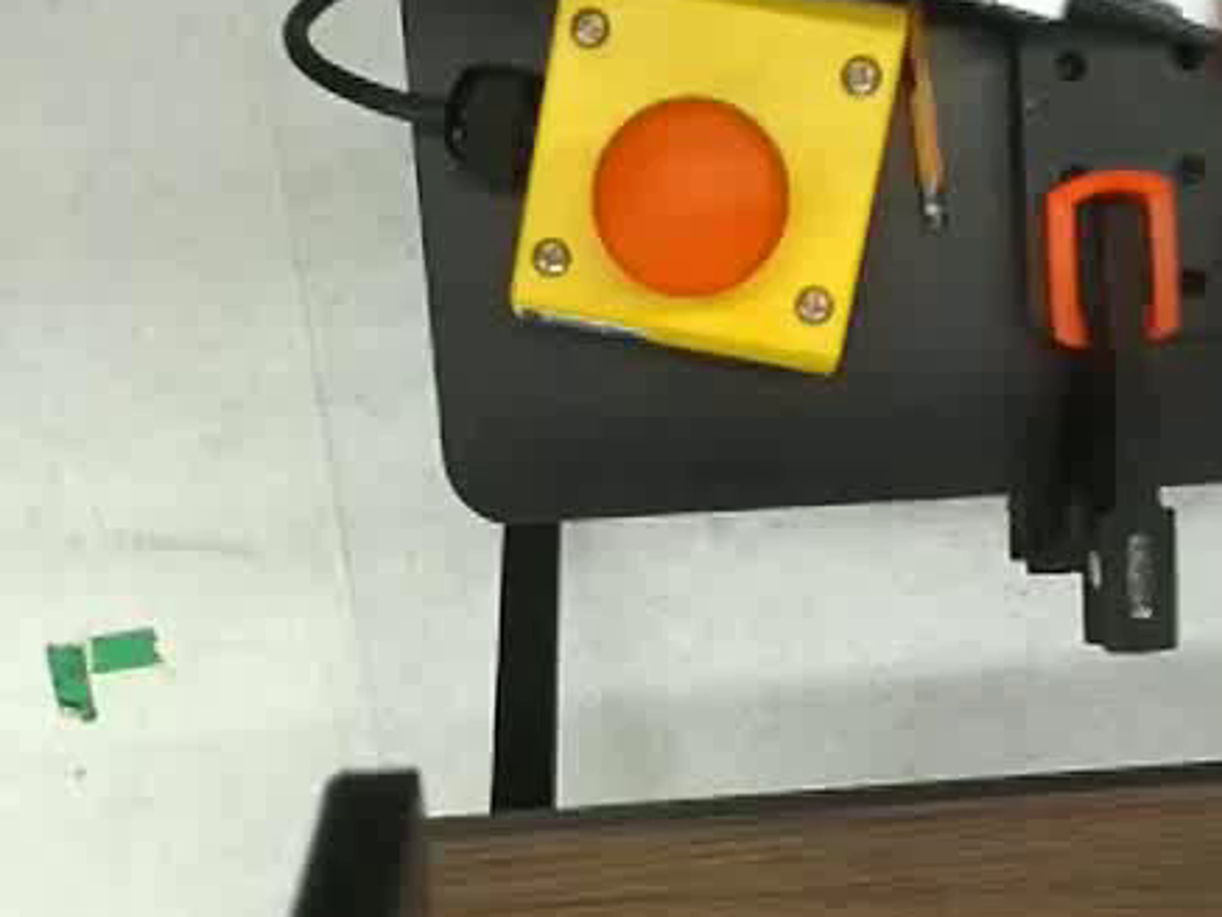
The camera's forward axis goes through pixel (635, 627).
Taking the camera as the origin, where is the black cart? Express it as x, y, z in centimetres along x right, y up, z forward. (2.5, 4.7, 50.9)
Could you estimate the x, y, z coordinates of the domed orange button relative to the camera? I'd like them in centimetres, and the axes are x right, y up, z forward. (1.1, 8.5, 40.1)
